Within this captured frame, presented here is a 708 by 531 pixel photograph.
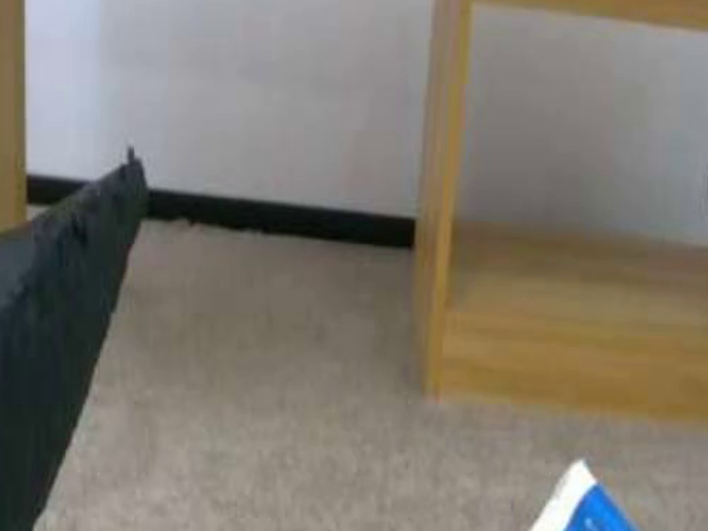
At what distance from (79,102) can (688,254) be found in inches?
46.34

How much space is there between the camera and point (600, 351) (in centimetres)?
91.6

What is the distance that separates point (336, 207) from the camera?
4.588ft

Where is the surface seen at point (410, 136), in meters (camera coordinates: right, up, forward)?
(0.112, 0.195, 1.373)

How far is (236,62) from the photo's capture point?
1.351 metres

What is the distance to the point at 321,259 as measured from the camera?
130.9 cm

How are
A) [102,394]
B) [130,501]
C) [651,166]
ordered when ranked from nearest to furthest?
[130,501] < [102,394] < [651,166]

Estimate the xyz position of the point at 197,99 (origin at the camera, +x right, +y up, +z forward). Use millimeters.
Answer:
(-310, 248, 1365)

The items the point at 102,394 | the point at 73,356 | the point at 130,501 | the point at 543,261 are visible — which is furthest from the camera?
the point at 543,261

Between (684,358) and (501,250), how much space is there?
328 millimetres

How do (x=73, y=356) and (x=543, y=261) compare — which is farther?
(x=543, y=261)

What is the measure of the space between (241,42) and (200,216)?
0.275m

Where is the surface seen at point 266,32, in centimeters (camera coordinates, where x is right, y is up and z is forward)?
(-17.3, 34.4, 134.0)

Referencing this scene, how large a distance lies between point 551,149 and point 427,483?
734mm

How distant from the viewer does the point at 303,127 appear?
1.372m

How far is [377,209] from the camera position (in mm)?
1398

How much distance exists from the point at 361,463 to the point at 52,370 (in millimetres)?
727

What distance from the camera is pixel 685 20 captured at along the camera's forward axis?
825 millimetres

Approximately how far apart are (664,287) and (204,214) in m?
0.857

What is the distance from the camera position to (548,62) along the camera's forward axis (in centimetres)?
131.2

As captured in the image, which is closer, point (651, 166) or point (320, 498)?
point (320, 498)

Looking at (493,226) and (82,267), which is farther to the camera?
(493,226)

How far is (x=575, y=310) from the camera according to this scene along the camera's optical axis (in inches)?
37.95
